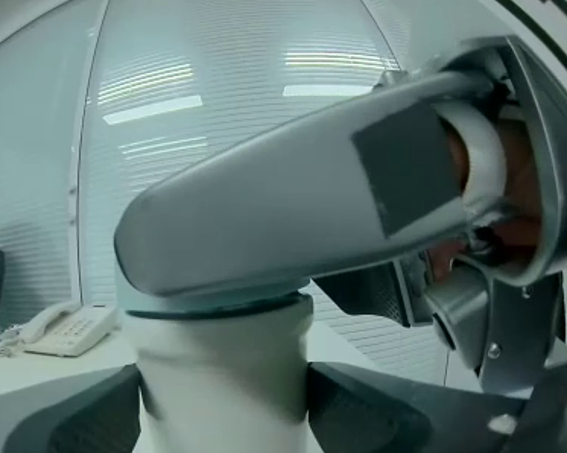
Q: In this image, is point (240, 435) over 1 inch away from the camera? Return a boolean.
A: True
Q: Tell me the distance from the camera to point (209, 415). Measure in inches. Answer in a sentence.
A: It's about 2.3 inches away.
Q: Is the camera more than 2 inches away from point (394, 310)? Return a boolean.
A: True
